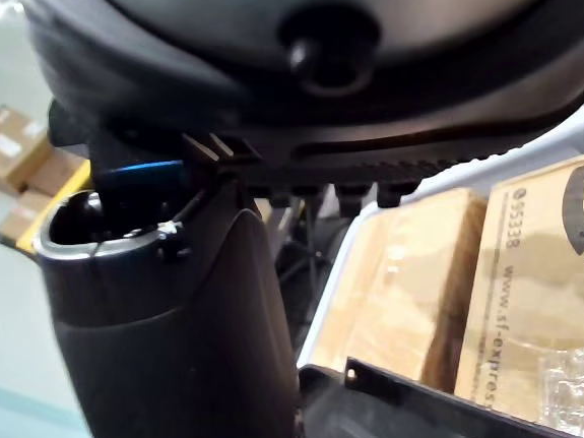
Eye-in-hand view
Q1. Compute the depth of point [93, 211] in camera coordinates.
A1. 6.3 cm or so.

Q2. How far is point [323, 182] from where the picture was taken?
A2. Point [323, 182] sits about 8.5 cm away.

Q3. Estimate how far from the lens point [127, 349] is.
A3. Approximately 5.1 cm.

Q4. Can you measure point [236, 139] to point [465, 136]?
A4. The distance is about 4.7 cm.

Q5. What is the Euclidean distance between point [323, 182] and point [93, 211]?
A5. Roughly 5.5 cm.

